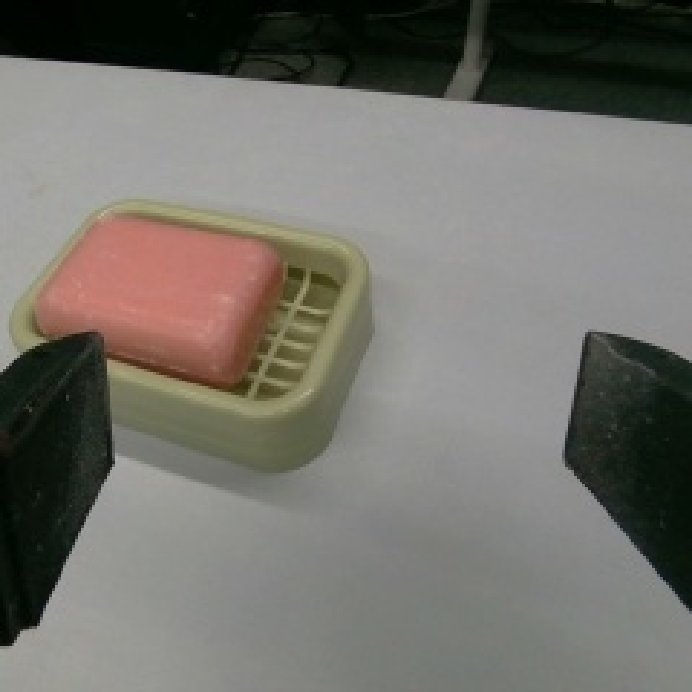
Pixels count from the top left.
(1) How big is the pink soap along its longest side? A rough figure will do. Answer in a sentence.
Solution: The overall length of the pink soap works out to 8 cm.
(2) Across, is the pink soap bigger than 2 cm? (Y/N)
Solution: Y
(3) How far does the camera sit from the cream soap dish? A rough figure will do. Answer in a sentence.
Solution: By my estimate, the cream soap dish is 20 cm from the camera.
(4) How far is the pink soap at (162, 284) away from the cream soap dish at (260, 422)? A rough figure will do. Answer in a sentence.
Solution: The real-world distance between the pink soap at (162, 284) and the cream soap dish at (260, 422) is approximately 6 cm.
